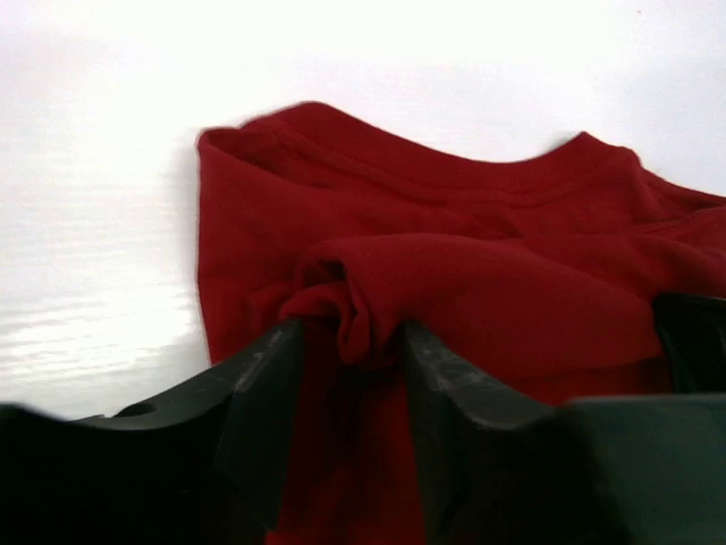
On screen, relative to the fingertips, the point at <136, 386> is lower.
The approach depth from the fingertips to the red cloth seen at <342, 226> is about 44 mm.
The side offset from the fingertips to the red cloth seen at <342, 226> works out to 3 mm left.
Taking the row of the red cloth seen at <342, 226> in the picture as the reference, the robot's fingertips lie below it.
